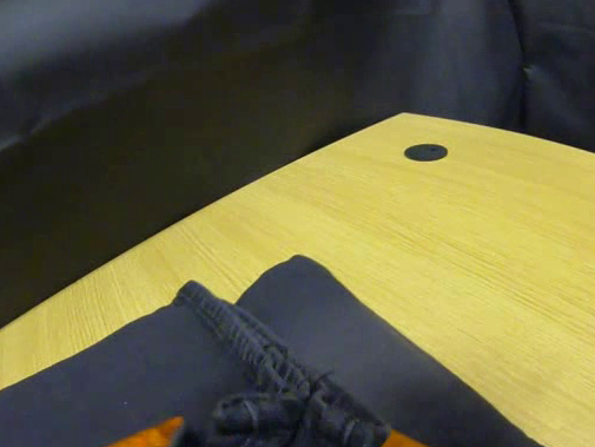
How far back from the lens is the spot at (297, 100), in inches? 17.4 in.
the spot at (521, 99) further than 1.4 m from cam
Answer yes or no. No.
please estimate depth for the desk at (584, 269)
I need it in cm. 20.9 cm.
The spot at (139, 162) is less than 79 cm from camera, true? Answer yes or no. Yes.
